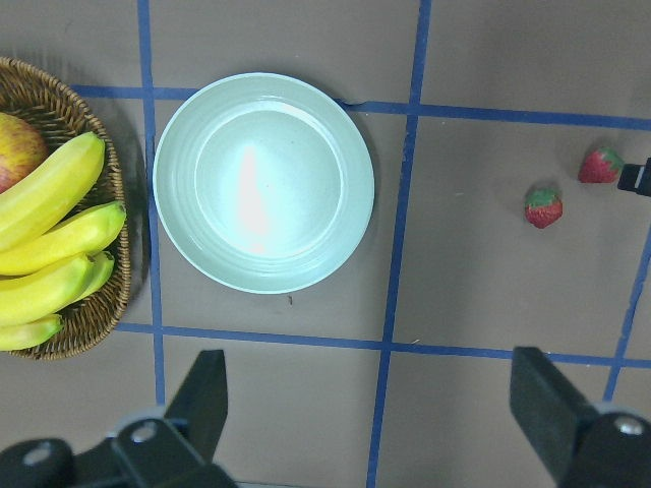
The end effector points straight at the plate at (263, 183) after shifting 8 centimetres to the left and 3 centimetres up.
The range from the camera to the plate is 44 centimetres.
